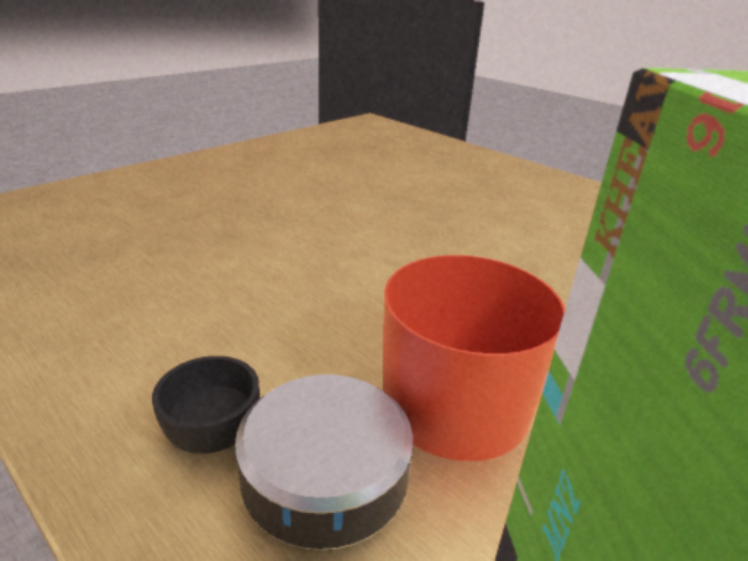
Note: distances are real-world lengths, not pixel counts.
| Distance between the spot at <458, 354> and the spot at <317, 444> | 7.8 centimetres |
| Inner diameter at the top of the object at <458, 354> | 9.3 centimetres |
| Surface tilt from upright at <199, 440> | 7° |
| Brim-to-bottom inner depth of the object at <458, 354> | 7.3 centimetres |
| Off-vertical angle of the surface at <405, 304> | 2° |
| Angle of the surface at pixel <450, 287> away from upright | 2° |
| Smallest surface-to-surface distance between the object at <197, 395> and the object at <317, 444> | 0.6 centimetres |
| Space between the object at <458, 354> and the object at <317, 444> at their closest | 0.6 centimetres |
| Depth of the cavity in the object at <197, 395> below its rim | 1.9 centimetres |
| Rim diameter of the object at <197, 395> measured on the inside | 5.0 centimetres |
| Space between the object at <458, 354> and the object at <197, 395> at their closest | 7.0 centimetres |
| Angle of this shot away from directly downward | 59° |
